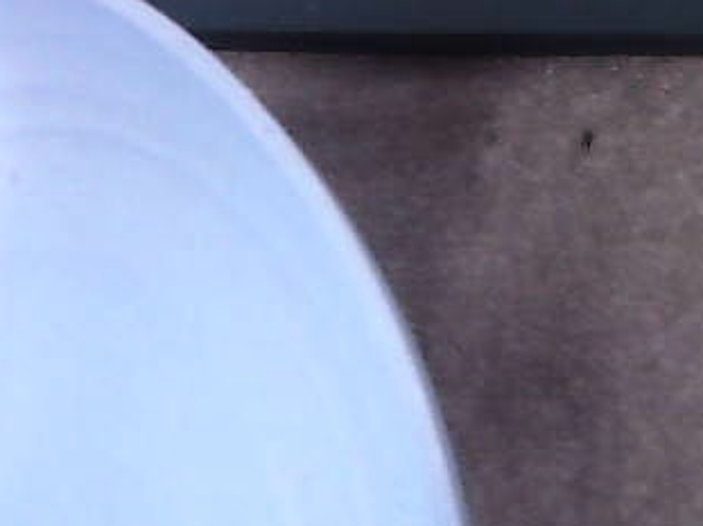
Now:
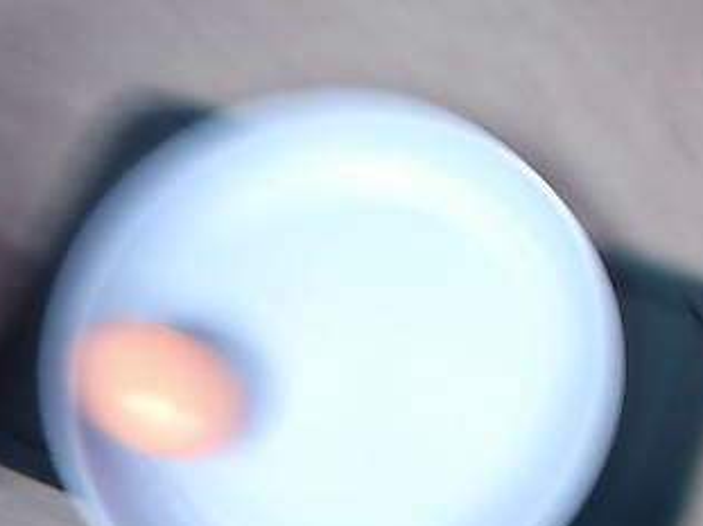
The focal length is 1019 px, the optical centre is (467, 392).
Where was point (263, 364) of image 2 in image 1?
out of view
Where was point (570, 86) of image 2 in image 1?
out of view
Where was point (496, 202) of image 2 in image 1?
out of view
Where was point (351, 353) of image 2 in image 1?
out of view
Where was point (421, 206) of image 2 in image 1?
out of view
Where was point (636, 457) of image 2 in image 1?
out of view
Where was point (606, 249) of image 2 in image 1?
out of view
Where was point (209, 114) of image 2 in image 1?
out of view
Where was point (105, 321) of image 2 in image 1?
out of view
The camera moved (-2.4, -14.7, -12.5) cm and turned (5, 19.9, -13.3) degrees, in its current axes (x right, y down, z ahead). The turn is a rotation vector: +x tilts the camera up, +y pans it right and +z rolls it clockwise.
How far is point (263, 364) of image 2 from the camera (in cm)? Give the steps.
Same point in image 1: out of view, so can't triangulate
Depth by eye ≈ 38.7 cm
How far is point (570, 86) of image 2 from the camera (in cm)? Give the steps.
Same point in image 1: out of view, so can't triangulate
Depth by eye ≈ 42.8 cm
